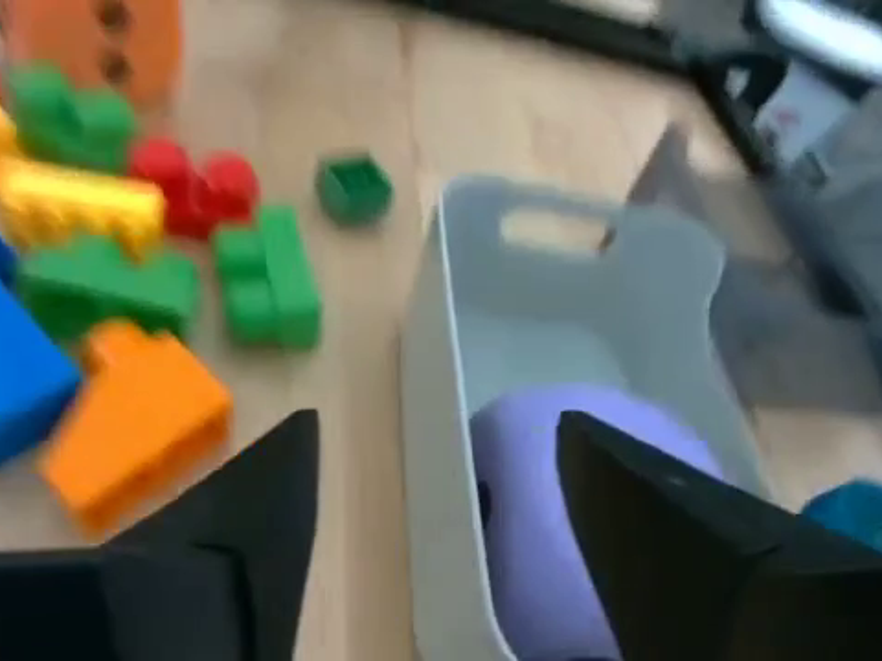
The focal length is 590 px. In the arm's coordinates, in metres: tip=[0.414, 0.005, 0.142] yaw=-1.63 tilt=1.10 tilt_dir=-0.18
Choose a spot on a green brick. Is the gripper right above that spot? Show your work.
Green brick: pixel (83, 285)
Spot straight below the gripper: (328, 634)
Offset right in the image ~ -0.109 m
Offset up in the image ~ 0.106 m
Image right, in the arm's axes = (cos(yaw), sin(yaw)) = (cos(-1.63), sin(-1.63)) = (-0.059, -0.998)
Image up, in the arm's axes = (-sin(yaw), cos(yaw)) = (0.998, -0.059)
Move = offset right * image right + offset up * image up = -0.109 * (-0.059, -0.998) + 0.106 * (0.998, -0.059) = (0.112, 0.103) m
New position = tip + move = (0.414, 0.005) + (0.112, 0.103) = (0.526, 0.108) m
Distance to move = sqrt(0.112**2 + 0.103**2) = 0.152 m
Lined up (within 0.02 m)? 0.152 >= 0.02, so no
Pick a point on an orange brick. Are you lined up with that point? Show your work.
Orange brick: pixel (146, 425)
Spot straight below the gripper: (328, 634)
Offset right in the image ~ -0.072 m
Offset up in the image ~ 0.052 m
Image right, in the arm's axes = (cos(yaw), sin(yaw)) = (cos(-1.63), sin(-1.63)) = (-0.059, -0.998)
Image up, in the arm's axes = (-sin(yaw), cos(yaw)) = (0.998, -0.059)
Move = offset right * image right + offset up * image up = -0.072 * (-0.059, -0.998) + 0.052 * (0.998, -0.059) = (0.056, 0.069) m
New position = tip + move = (0.414, 0.005) + (0.056, 0.069) = (0.470, 0.074) m
Distance to move = sqrt(0.056**2 + 0.069**2) = 0.089 m
Lined up (within 0.02 m)? 0.089 >= 0.02, so no
